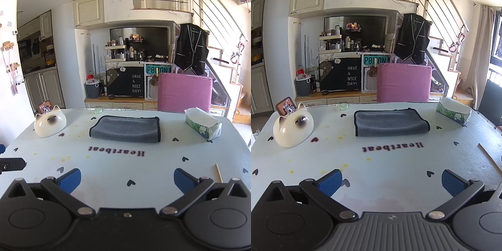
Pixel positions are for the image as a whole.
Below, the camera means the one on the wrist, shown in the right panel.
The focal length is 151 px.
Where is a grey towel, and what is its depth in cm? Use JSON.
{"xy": [390, 123], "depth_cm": 63.4}
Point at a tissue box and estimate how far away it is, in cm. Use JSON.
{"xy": [454, 113], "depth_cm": 70.5}
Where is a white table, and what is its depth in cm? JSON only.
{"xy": [392, 166], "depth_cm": 46.4}
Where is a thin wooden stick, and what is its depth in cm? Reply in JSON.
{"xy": [491, 160], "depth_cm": 51.4}
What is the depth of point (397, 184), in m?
0.410
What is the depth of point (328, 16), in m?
1.602
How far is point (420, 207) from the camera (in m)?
0.356
